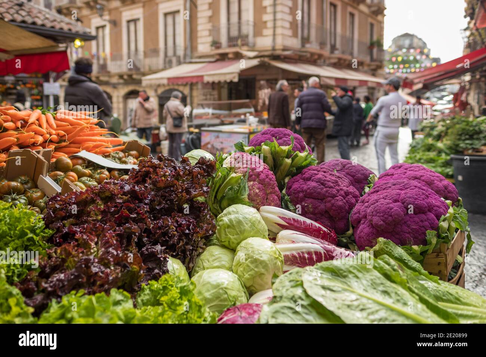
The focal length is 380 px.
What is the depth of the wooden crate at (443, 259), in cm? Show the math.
Endpoints: (422, 266), (465, 233)
Actual size ≈ 29.5 cm
Apparent size = √((465 − 422)² + (266 − 233)²) = 54 px
Distance = focal length × actual size / apparent size = 380 × 29.5 / 54 = 207.6 cm
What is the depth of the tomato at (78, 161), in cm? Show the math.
Endpoints: (71, 162), (85, 160)
Actual size ≈ 11.6 cm
Apparent size = √((85 − 71)² + (162 − 160)²) = 14 px
Distance = focal length × actual size / apparent size = 380 × 11.6 / 14 = 314.9 cm
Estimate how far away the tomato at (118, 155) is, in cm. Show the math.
Endpoints: (109, 155), (125, 155)
Actual size ≈ 14.4 cm
Apparent size = 125 − 109 = 16 px
Distance = focal length × actual size / apparent size = 380 × 14.4 / 16 = 342.0 cm
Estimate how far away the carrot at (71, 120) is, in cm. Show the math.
Endpoints: (55, 116), (83, 125)
Actual size ≈ 27.1 cm
Apparent size = √((83 − 55)² + (125 − 116)²) = 29 px
Distance = focal length × actual size / apparent size = 380 × 27.1 / 29 = 355.1 cm
